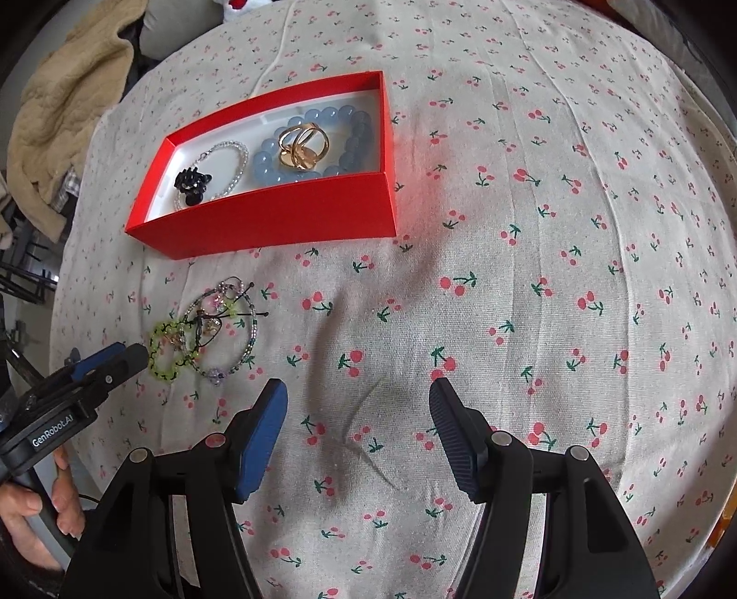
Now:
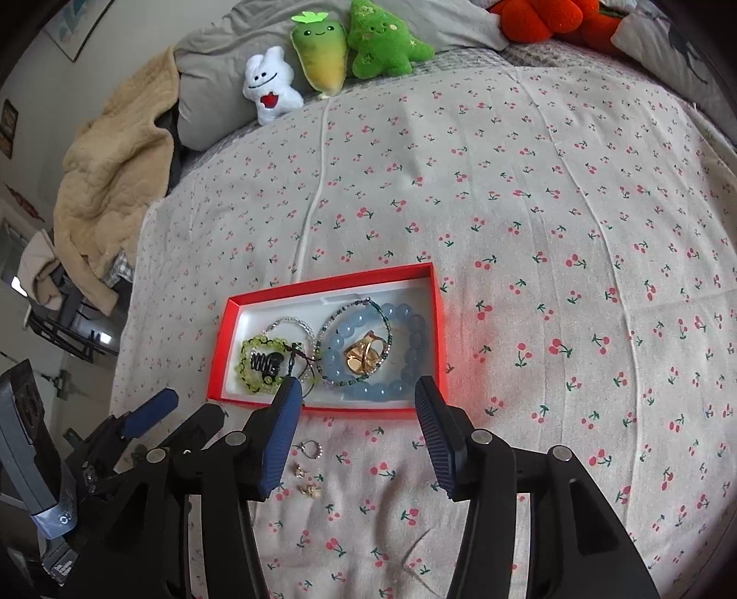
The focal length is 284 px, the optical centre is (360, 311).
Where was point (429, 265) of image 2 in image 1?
[379, 76]
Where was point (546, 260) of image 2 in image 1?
[506, 108]
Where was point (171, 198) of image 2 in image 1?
[125, 100]
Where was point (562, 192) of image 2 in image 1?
[527, 71]
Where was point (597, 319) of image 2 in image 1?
[565, 163]
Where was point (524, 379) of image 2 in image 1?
[488, 197]
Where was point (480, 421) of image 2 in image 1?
[437, 235]
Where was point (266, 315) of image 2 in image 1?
[201, 147]
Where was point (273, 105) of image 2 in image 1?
[241, 6]
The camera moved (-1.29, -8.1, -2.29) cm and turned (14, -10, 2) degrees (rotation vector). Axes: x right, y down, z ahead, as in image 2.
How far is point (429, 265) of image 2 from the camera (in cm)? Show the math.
In image 1: (379, 76)
Lens distortion: too large to triangulate
Estimated depth ~ 17.6 cm
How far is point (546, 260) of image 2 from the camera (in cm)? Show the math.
In image 1: (506, 108)
Lens distortion: too large to triangulate
Estimated depth ~ 19.2 cm
